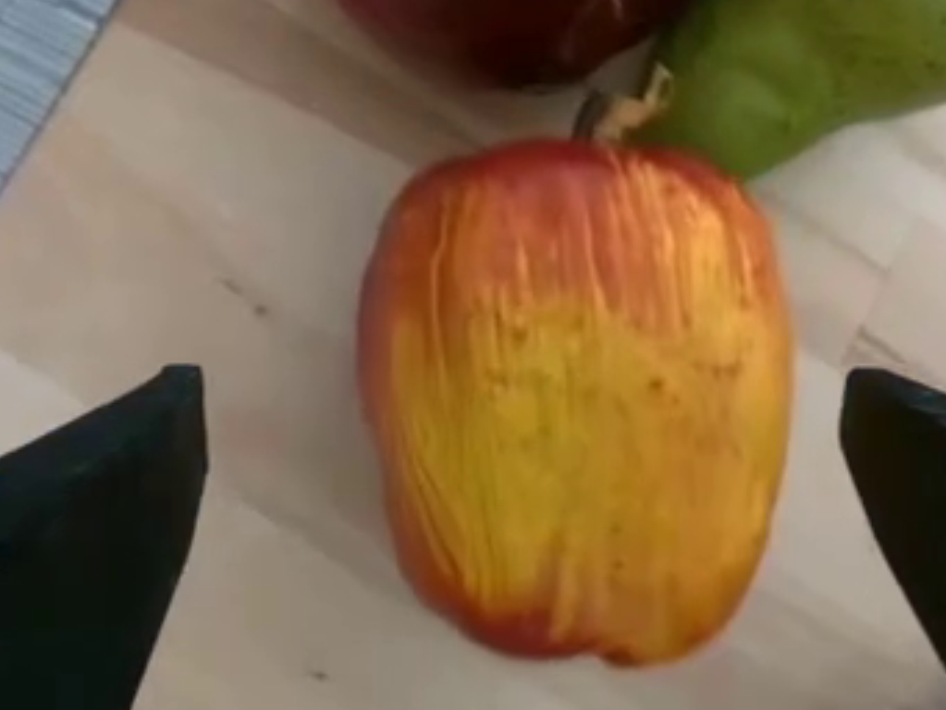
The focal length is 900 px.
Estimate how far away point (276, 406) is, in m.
0.186
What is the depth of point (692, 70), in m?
0.177
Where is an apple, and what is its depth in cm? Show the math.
Pixel: (578, 395)
Opposite edges: (575, 137), (575, 655)
Size in pixels = 655 - 137 = 518 px
Actual size ≈ 8.0 cm
Distance from the camera = focal length * actual size / size in pixels = 900 * 8.0 / 518 = 13.9 cm
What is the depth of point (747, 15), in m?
0.168
